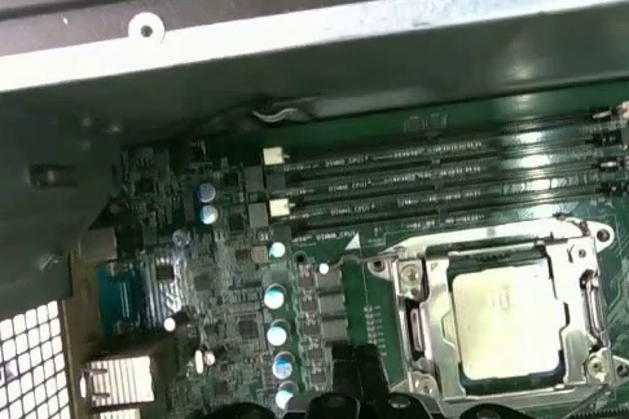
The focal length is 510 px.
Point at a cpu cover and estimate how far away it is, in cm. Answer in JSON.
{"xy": [425, 313], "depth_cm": 20.7}
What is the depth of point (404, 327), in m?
0.209
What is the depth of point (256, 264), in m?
0.217
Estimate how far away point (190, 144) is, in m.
0.219
